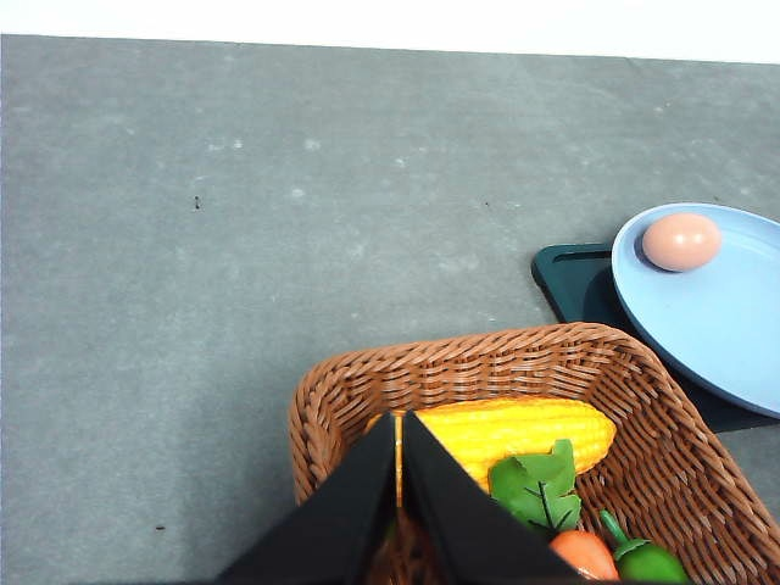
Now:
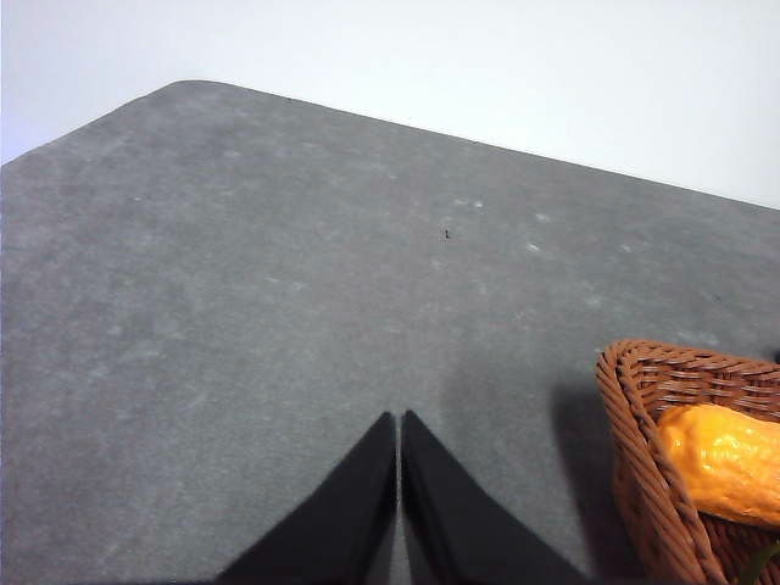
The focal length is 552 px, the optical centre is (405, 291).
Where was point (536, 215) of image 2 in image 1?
[305, 141]
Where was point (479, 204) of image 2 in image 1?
[238, 144]
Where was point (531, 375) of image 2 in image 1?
[281, 374]
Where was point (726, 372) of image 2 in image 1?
[430, 362]
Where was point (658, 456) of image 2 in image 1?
hidden
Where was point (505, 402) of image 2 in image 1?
[249, 419]
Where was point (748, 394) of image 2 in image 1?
[454, 371]
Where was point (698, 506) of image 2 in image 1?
hidden
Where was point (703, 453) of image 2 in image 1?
hidden
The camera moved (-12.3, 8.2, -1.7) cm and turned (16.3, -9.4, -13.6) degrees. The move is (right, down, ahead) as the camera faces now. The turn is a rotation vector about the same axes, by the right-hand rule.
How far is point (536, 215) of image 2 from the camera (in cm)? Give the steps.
Same point in image 1: (305, 141)
Lens distortion: small
With the camera's turn undone = (305, 141) rotated by (-16.3, 9.4, 13.6) degrees = (416, 294)
Disparity in x = 416 − 536 = -120 px
Pixels from centre = 416 − 405 = 11 px
Depth = (focal length × move right − pixels from centre × move ahead) ÷ disparity = (552 × (-12.3) − 11 × (-1.7)) ÷ (-120) = (-6789.6 − (-18.7)) ÷ (-120) = -6770.9 ÷ (-120) = 56.4 cm
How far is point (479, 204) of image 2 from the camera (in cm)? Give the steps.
Same point in image 1: (238, 144)
Lens distortion: small
With the camera's turn undone = (238, 144) rotated by (-16.3, 9.4, 13.6) degrees = (356, 283)
Disparity in x = 356 − 479 = -123 px
Pixels from centre = 356 − 405 = -49 px
Depth = (focal length × move right − pixels from centre × move ahead) ÷ disparity = (552 × (-12.3) − (-49) × (-1.7)) ÷ (-123) = (-6789.6 − 83.3) ÷ (-123) = -6872.9 ÷ (-123) = 55.9 cm
